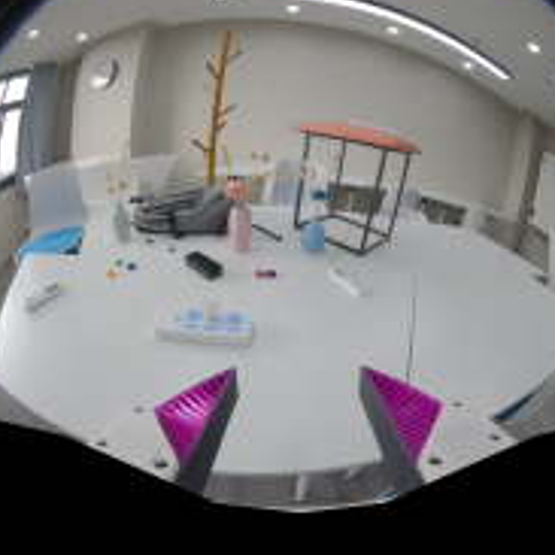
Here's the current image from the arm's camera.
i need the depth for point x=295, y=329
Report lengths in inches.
Point x=295, y=329 is at a depth of 23.6 inches.
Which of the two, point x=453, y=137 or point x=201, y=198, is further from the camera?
Of point x=453, y=137 and point x=201, y=198, the camera is farther from point x=453, y=137.
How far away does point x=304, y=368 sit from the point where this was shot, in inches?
From the lens, point x=304, y=368 is about 19.6 inches away.
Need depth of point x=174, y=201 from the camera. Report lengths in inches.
The camera's distance to point x=174, y=201 comes out to 39.2 inches.
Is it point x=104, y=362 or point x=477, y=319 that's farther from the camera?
Out of point x=104, y=362 and point x=477, y=319, the one further from the camera is point x=477, y=319.
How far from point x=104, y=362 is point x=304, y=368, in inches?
Point x=304, y=368 and point x=104, y=362 sit about 16.5 inches from each other.
